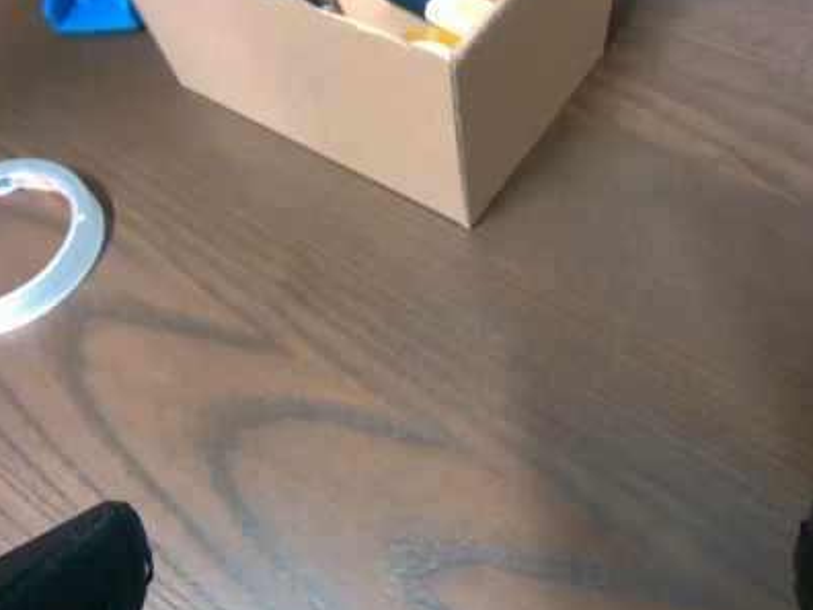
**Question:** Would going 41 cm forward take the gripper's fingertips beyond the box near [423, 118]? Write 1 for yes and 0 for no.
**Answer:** 1

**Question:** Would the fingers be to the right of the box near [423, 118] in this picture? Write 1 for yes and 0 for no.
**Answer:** 1

